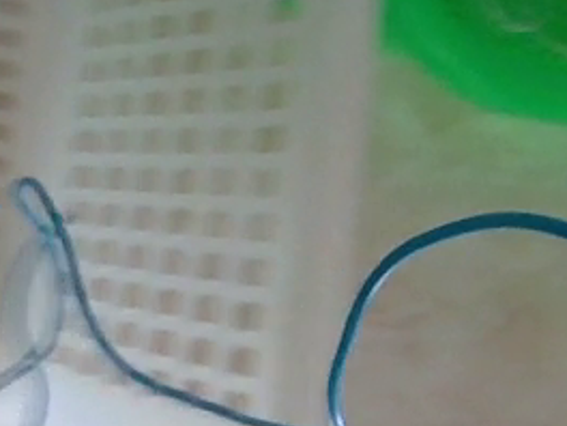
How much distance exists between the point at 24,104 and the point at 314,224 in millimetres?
108

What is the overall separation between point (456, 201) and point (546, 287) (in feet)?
0.24

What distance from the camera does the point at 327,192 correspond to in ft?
0.63

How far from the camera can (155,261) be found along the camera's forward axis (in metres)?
0.22

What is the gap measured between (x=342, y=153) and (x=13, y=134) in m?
0.11

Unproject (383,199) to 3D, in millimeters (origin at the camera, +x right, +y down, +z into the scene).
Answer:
(39, -6, 344)

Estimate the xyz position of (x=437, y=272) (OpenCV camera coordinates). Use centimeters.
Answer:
(6.4, 2.5, 36.3)

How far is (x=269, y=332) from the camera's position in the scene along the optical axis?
19.2 centimetres

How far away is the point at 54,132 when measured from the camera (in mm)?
249

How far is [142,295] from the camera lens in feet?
0.72

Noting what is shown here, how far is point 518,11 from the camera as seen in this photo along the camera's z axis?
379 mm

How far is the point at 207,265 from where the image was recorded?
8.12 inches

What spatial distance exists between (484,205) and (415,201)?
0.04 metres

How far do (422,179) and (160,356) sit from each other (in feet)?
0.58

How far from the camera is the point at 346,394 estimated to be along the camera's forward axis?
335mm

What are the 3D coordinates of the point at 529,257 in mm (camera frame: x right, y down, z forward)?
(112, 20, 398)

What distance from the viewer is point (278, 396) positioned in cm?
18.8

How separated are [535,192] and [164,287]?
0.778ft
